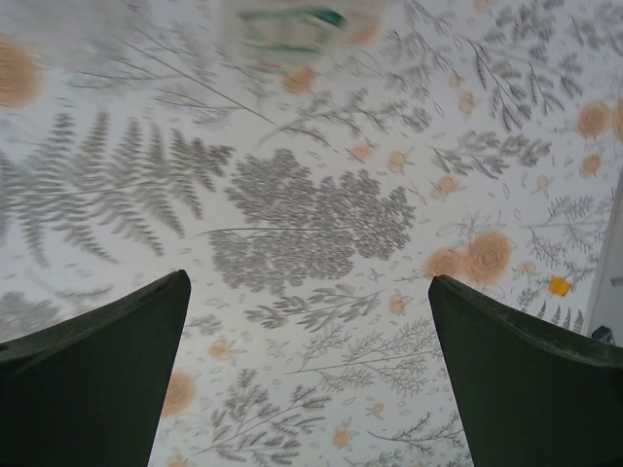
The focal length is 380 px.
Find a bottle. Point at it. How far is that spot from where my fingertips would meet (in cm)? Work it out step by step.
Where the fingertips would meet: pixel (308, 281), depth ≈ 14.9 cm
Bottle: pixel (271, 36), depth ≈ 24.6 cm
Forward = object depth - fingertip depth = 24.6 - 14.9 = 9.7 cm
Right of the fingertips ≈ -2.6 cm
Down from the fingertips ≈ -14.6 cm
Distance = √(forward² + right² + down²) = √(9.7² + (-2.6)² + (-14.6)²) = 17.7 cm
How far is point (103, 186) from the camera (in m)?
0.246
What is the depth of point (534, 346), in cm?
8.0
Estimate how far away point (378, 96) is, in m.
0.271
